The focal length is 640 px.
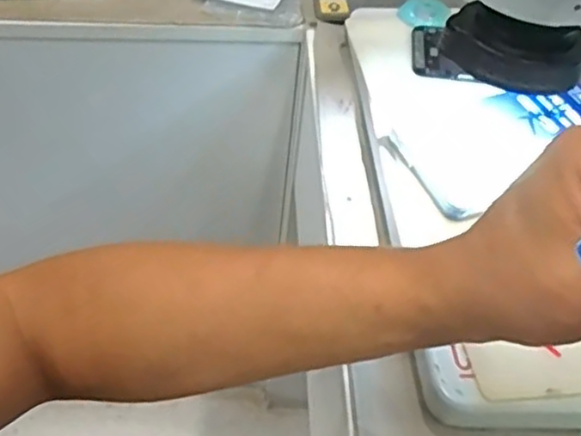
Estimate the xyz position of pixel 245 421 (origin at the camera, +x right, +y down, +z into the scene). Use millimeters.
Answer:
(-86, 372, 1204)

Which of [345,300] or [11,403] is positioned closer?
[345,300]

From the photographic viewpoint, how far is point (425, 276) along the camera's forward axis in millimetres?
254

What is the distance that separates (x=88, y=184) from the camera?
0.819 m

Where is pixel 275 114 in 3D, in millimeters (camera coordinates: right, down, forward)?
(-17, -111, 680)

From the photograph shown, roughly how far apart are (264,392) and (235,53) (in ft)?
2.572

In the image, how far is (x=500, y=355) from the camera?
364 mm

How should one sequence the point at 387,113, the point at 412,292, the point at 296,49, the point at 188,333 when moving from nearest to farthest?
the point at 412,292, the point at 188,333, the point at 387,113, the point at 296,49

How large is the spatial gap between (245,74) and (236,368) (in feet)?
1.335

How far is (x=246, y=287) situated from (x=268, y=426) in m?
0.975

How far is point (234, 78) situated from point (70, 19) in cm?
17.3

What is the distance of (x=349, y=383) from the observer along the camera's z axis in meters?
0.372

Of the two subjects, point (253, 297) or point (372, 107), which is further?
point (372, 107)

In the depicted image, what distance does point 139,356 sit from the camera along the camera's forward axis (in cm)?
29.3

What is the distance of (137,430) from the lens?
1.182m

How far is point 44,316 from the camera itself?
299 millimetres

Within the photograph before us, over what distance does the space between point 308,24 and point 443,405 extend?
38.0cm

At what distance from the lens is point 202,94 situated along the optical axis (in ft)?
2.171

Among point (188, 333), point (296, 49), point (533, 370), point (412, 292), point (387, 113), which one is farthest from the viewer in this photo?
point (296, 49)

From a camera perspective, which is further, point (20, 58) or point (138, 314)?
point (20, 58)

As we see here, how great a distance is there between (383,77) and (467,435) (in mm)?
272

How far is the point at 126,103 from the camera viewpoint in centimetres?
69.6

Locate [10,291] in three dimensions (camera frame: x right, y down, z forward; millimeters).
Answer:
(-139, 36, 309)
